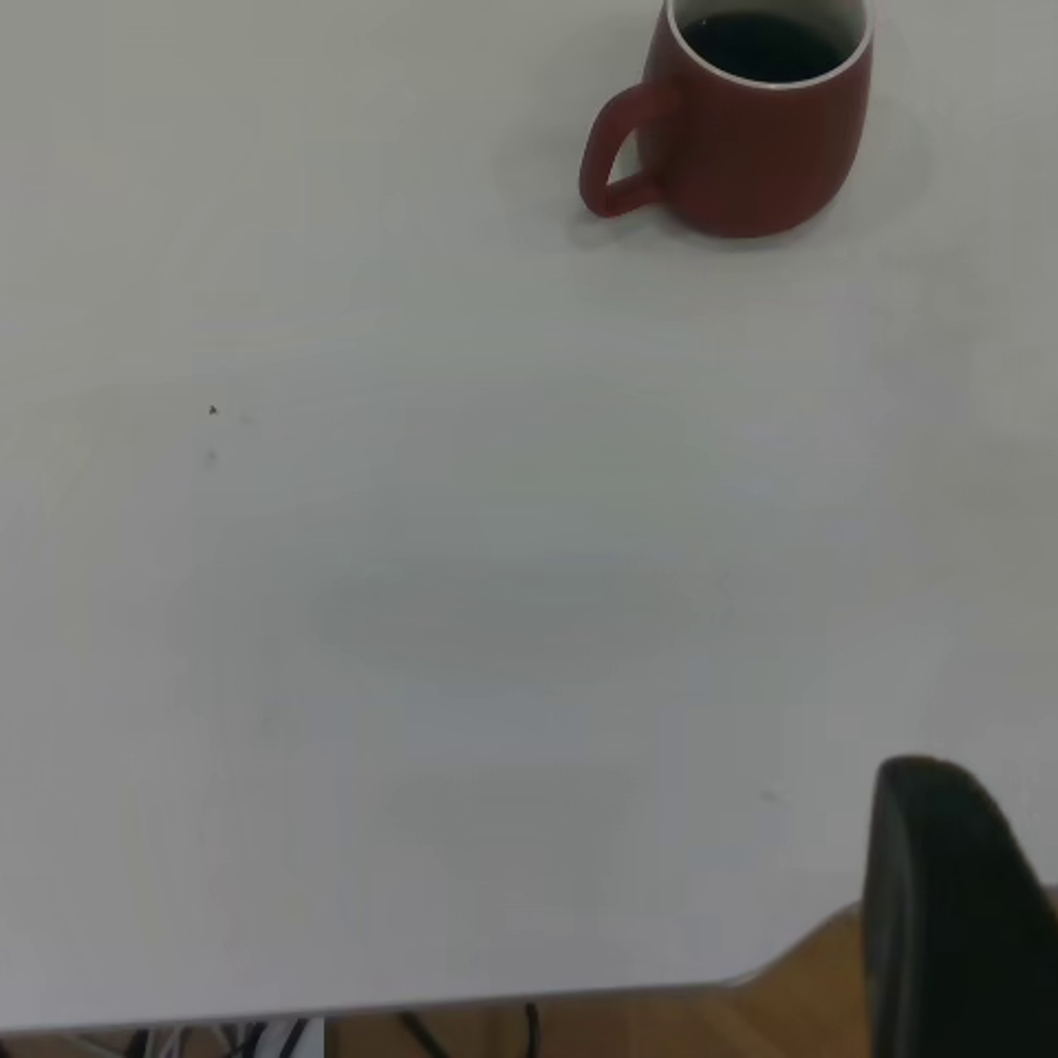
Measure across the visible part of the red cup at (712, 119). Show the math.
Real size ≈ 10.9 cm
Opposite edges: (596, 119), (862, 119)
Size in the image = 862 − 596 = 266 px
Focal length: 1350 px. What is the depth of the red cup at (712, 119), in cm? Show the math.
Distance = focal length × real size / size in the image = 1350 × 10.9 / 266 = 55.3 cm
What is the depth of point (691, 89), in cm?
51.8
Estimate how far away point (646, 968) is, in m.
0.462
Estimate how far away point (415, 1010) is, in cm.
46.0
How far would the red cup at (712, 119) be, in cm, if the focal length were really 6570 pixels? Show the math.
Distance = focal length × real size / size in the image = 6570 × 10.9 / 266 = 269.2 cm
